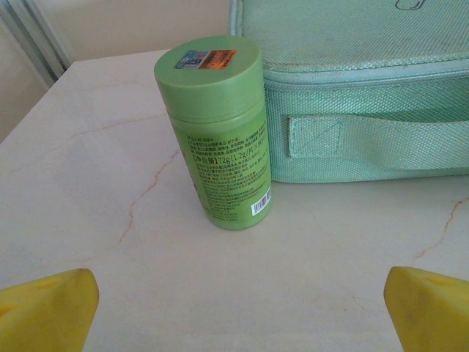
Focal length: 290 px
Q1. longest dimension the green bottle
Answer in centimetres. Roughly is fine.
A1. 11 cm

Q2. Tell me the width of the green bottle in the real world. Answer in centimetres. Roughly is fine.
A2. 5 cm

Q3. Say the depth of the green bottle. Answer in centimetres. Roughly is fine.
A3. 13 cm

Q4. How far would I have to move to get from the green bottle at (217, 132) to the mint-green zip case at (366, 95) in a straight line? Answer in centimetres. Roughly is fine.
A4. 8 cm

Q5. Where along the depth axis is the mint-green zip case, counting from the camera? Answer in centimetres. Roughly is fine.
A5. 15 cm

